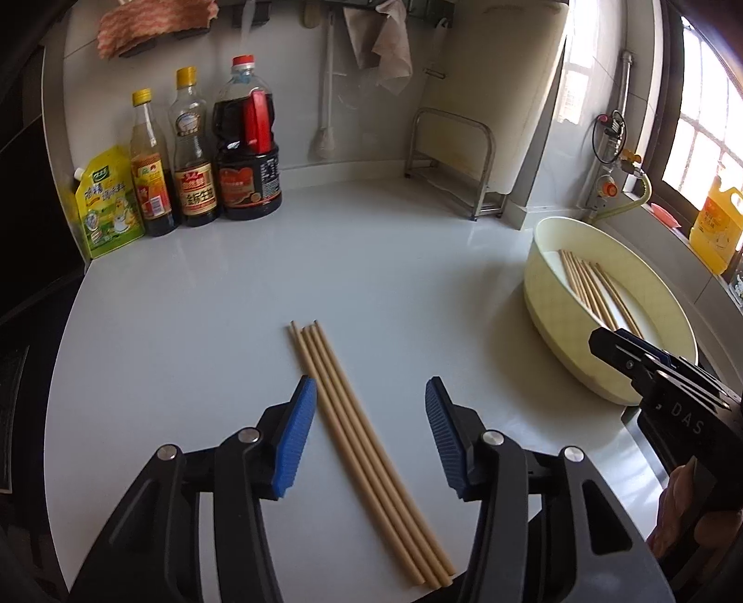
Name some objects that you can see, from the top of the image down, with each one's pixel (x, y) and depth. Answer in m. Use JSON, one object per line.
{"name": "white brush", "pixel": [325, 144], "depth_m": 0.447}
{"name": "large dark sauce bottle", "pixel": [246, 161], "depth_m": 0.328}
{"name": "glass sauce bottle", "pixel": [194, 179], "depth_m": 0.324}
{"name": "wooden chopstick", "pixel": [339, 385], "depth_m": 0.215}

